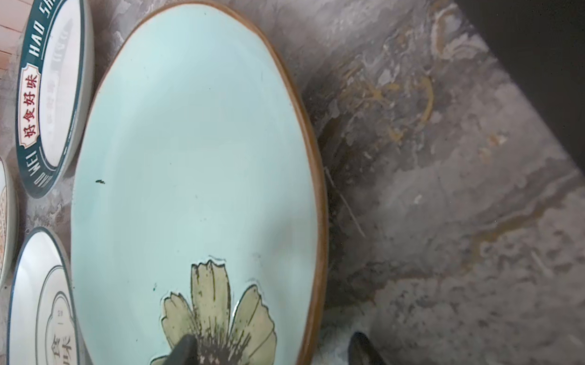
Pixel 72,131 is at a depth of 22.1 centimetres.
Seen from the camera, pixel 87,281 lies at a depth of 20.0 centimetres.
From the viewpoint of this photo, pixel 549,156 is 8.0 centimetres away.
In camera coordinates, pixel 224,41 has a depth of 12.5 centimetres.
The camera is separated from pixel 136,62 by 17.3 centimetres.
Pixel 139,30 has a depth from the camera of 16.0 centimetres.
